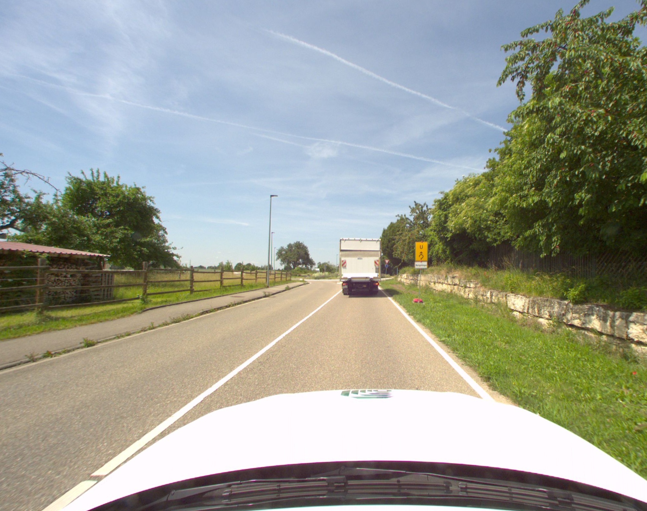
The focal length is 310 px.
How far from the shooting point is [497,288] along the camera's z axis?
11.4 metres

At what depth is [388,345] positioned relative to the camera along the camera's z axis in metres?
6.34

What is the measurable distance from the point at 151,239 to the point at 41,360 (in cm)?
2482

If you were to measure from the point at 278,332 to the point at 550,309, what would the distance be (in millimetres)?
7171

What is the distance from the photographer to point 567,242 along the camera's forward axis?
879cm

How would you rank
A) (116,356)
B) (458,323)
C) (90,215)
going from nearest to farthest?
(116,356) < (458,323) < (90,215)

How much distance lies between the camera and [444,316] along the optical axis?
9659 mm

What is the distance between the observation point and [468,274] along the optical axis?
1510 centimetres

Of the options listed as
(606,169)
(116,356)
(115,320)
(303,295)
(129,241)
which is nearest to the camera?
(606,169)

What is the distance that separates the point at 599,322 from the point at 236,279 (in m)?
21.5

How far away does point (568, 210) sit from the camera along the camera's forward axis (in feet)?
22.8

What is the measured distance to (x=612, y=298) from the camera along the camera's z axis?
596 cm

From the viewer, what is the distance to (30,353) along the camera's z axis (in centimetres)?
651

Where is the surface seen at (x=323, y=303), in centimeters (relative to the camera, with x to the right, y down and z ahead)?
(12, 244, 1613)

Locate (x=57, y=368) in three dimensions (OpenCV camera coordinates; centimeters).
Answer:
(-432, 186, 568)

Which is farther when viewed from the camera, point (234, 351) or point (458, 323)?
point (458, 323)

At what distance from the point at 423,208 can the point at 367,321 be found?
22.9 metres

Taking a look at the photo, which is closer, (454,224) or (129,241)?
(454,224)

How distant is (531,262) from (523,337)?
7496 mm

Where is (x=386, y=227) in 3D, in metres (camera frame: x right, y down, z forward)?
(11.32, -4.77, 53.68)

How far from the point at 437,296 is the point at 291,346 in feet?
41.6

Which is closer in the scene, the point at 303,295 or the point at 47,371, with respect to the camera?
the point at 47,371

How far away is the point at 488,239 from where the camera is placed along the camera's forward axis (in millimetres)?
15608
